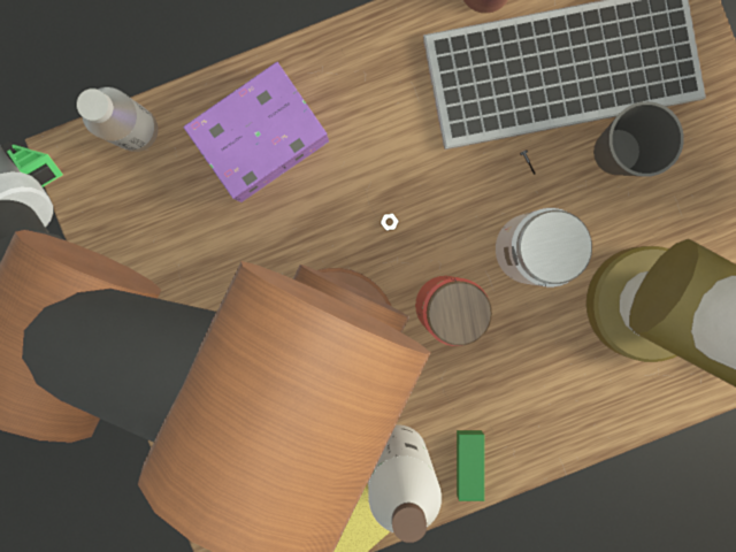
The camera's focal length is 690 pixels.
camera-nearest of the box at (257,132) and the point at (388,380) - The point at (388,380)
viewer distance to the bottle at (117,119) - 68.6 cm
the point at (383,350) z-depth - 30.3 cm
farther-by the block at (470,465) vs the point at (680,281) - 17.5 cm
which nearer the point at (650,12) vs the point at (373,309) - The point at (373,309)
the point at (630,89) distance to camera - 77.6 cm
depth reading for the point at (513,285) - 79.4 cm
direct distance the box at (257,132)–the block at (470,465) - 43.8 cm
